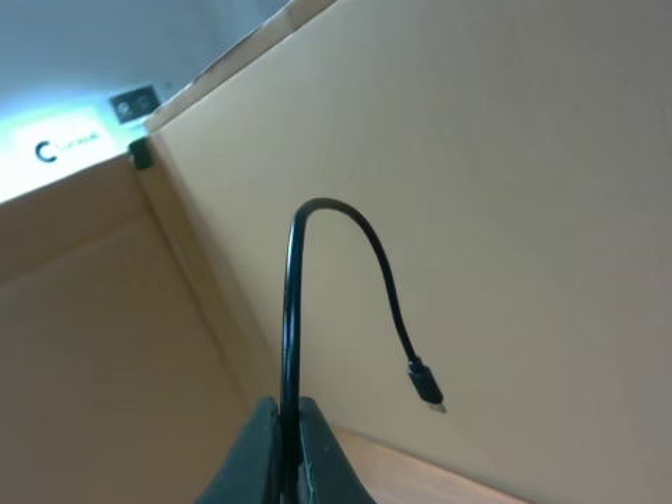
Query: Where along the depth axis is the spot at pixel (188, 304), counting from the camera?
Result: Approximately 99.9 cm
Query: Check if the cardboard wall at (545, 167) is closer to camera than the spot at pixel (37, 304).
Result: Yep
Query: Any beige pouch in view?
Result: Nope
